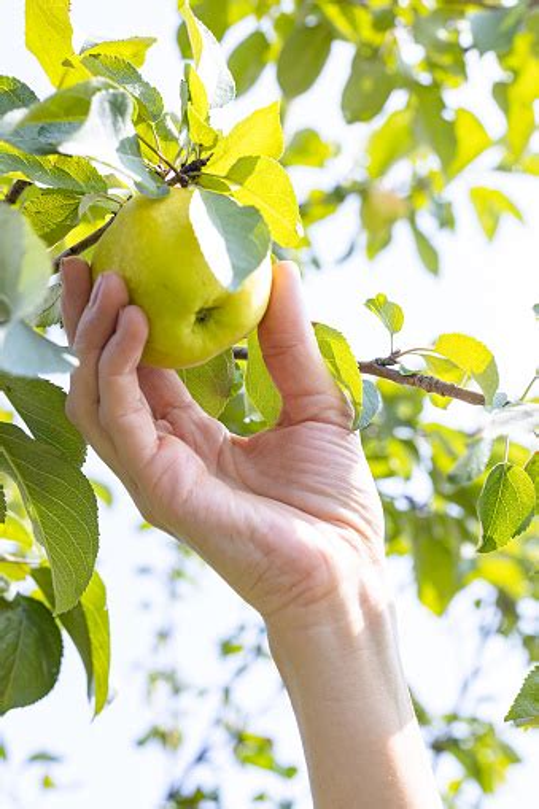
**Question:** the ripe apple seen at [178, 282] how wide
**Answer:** About 6.0 centimetres

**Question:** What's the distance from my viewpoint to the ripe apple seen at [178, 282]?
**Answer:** About 58.5 centimetres

